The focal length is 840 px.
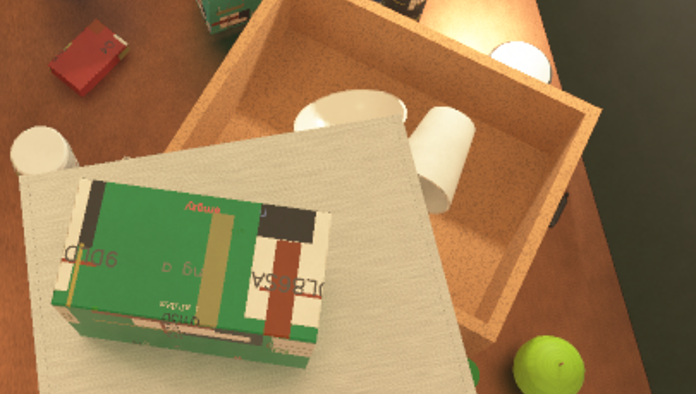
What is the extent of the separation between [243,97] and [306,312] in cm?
71.1

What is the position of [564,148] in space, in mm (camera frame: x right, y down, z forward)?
(246, -55, 995)

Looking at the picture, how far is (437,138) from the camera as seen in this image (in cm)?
92.5

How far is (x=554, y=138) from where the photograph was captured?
104.8 centimetres

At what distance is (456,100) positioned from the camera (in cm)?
107.5

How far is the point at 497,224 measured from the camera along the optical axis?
1044 mm

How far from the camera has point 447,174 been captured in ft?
2.993

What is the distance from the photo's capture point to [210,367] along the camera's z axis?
17.42 inches

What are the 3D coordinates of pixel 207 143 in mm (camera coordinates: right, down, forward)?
(-170, -64, 1002)

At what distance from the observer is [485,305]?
958 millimetres

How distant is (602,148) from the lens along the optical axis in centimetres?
137.4

